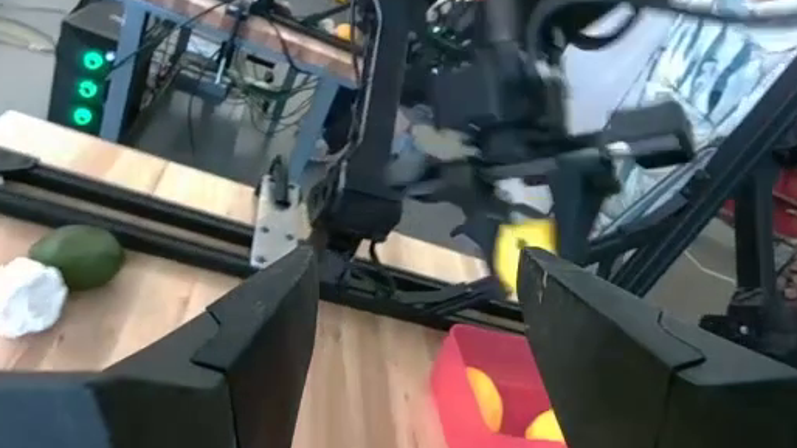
What's the left/right, up/down, in/out move that gets the jaws onto the yellow lemon located at (484, 388)? Reply in plain English. Answer: Move 94 mm to the right, 305 mm down and 304 mm forward.
Figure out whether the green fruit located at (81, 250) lies left or right of the hand. Reply in plain English. Answer: left
At what distance from the camera does the green fruit located at (81, 250) appear? Reply in plain English. Answer: The camera is 427 mm from the green fruit located at (81, 250).
